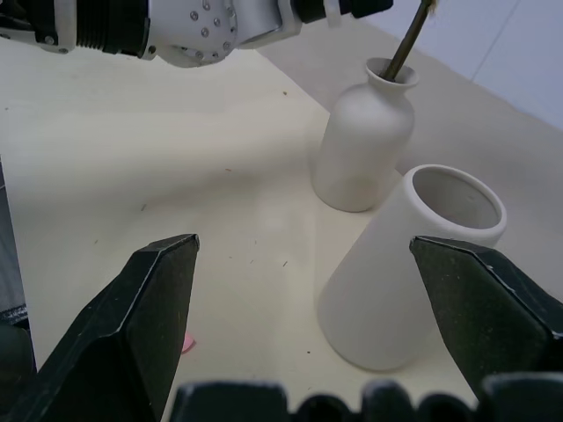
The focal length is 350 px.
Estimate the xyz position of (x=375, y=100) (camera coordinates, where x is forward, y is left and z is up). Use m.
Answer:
(0.295, -0.084, 0.094)

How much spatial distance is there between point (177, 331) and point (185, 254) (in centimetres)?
1.9

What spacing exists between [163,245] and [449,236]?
143mm

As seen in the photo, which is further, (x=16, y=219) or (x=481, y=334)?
(x=16, y=219)

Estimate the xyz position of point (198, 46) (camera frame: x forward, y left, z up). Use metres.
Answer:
(0.242, 0.055, 0.116)

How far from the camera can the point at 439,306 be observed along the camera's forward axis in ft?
0.293

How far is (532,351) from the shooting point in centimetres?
6.0

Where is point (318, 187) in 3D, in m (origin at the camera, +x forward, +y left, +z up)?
(0.367, -0.043, 0.024)

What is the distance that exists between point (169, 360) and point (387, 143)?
11.04 inches

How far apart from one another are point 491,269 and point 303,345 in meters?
0.208

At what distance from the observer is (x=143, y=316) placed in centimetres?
6.4

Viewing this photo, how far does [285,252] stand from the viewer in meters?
0.318

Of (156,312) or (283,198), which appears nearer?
(156,312)

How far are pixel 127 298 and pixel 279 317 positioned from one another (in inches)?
8.63

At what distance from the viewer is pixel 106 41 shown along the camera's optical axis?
0.700ft

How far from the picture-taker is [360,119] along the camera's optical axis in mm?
301

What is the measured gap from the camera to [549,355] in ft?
0.190

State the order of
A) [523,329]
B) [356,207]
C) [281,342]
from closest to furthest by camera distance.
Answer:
[523,329] → [281,342] → [356,207]

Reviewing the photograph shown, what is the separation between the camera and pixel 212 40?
0.809 feet

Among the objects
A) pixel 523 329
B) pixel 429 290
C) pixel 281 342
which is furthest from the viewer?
pixel 281 342

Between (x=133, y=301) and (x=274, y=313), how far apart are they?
8.69 inches

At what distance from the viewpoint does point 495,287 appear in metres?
0.069
